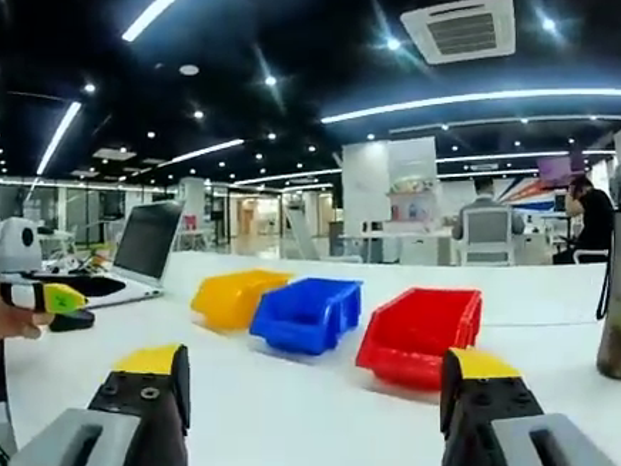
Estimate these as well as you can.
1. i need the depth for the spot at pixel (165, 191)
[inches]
~200.2 in
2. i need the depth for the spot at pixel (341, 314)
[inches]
~16.9 in
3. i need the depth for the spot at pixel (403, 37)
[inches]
~92.5 in
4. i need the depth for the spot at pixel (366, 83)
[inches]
~129.3 in
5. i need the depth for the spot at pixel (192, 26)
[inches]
~84.0 in
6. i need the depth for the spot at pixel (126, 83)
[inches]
~112.7 in
